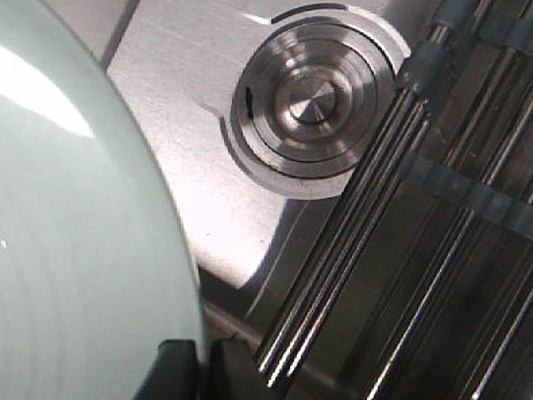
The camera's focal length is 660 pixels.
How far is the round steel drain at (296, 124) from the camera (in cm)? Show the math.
True span ~ 13.4 cm
Edges: (265, 185), (353, 15)
Span in pixels = sqrt((353 - 265)**2 + (185 - 15)**2) = 191 px
Distance = focal length * true span / span in pixels = 660 * 13.4 / 191 = 46.3 cm
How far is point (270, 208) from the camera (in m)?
0.468
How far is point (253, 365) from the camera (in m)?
0.104
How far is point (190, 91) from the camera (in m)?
0.498
